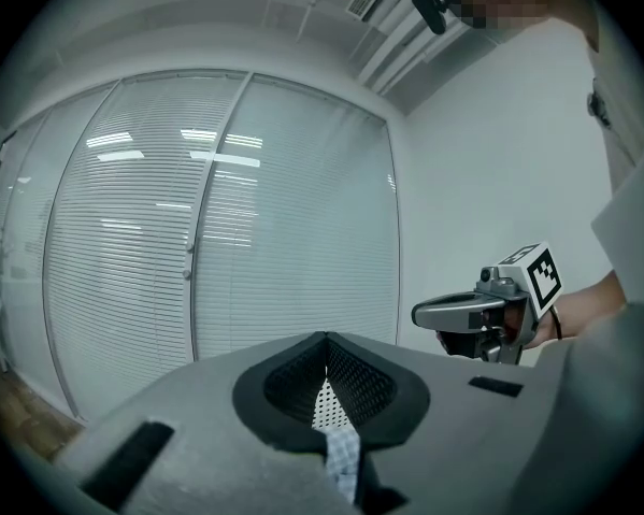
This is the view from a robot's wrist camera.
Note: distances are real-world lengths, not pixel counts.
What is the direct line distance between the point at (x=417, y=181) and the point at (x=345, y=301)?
roughly 41.4 inches

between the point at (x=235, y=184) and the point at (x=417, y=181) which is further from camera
The point at (x=417, y=181).

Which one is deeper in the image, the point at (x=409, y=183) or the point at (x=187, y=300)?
The point at (x=409, y=183) is the farther one.

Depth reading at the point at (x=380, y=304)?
Maybe 34.1 inches.

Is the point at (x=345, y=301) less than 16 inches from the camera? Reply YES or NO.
NO

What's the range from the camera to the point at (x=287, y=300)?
About 27.3 inches.

